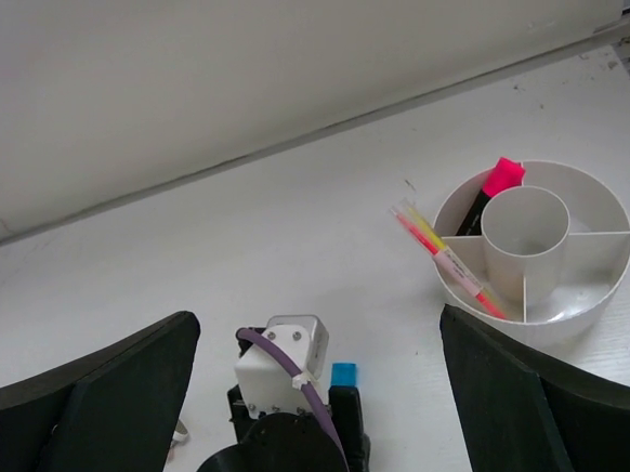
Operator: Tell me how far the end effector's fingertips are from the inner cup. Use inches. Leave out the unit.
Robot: 10.2
